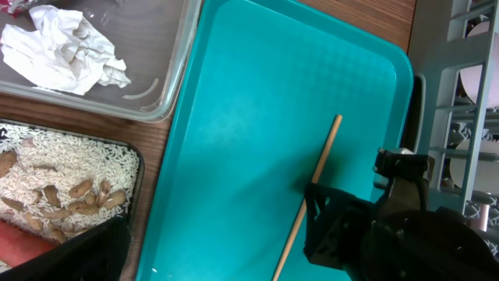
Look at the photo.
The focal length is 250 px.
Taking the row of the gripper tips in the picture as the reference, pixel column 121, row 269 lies below it.
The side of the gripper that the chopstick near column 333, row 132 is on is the right.
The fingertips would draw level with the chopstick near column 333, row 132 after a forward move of 24 cm.
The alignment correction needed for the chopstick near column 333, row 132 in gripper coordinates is 11 cm right and 6 cm down.
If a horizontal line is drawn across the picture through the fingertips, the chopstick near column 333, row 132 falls above it.
